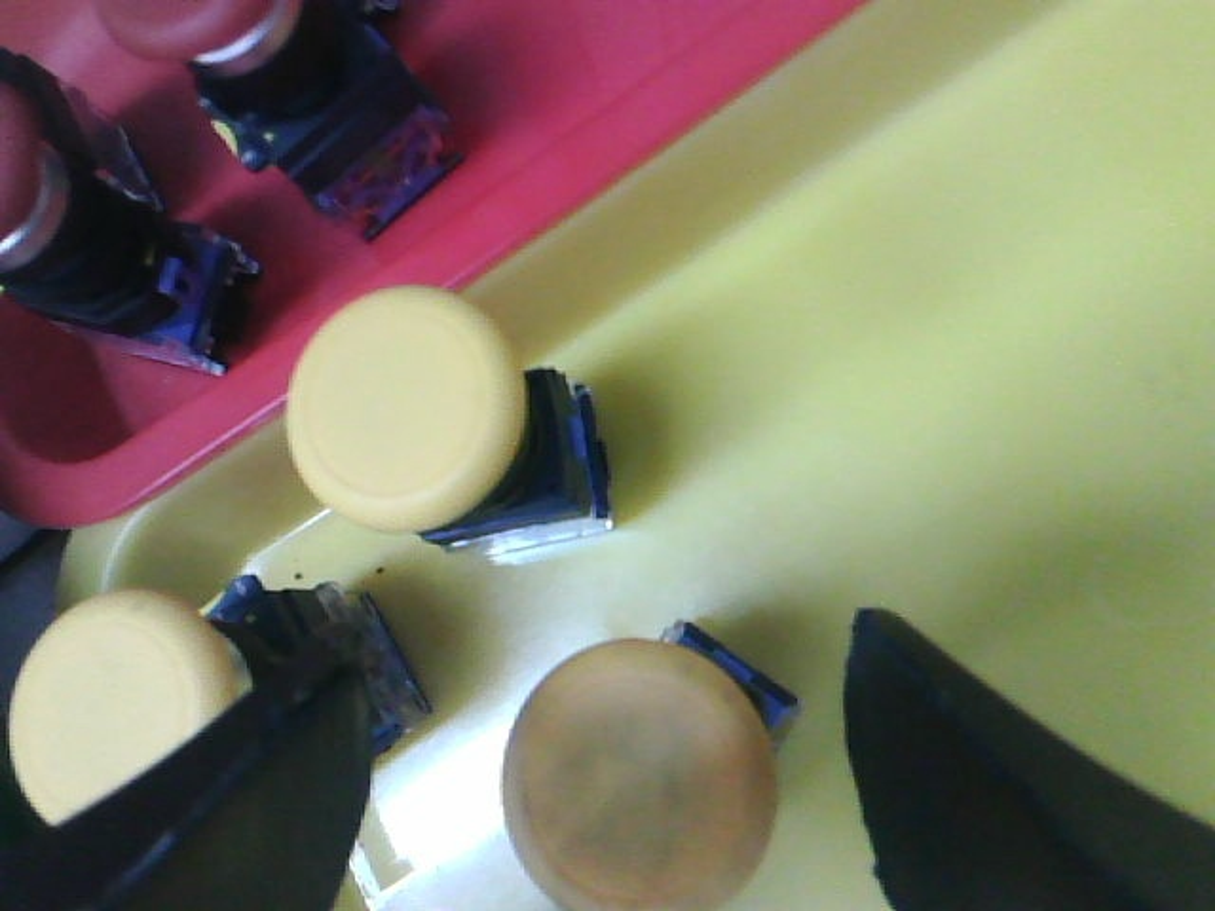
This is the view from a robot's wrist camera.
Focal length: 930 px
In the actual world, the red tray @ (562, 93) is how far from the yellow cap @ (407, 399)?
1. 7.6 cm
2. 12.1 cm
2.
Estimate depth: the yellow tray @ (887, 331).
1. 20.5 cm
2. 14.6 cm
1.
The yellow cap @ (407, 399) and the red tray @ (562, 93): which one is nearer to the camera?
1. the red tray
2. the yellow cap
2.
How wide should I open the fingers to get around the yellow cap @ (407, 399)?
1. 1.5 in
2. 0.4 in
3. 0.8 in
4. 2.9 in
1.
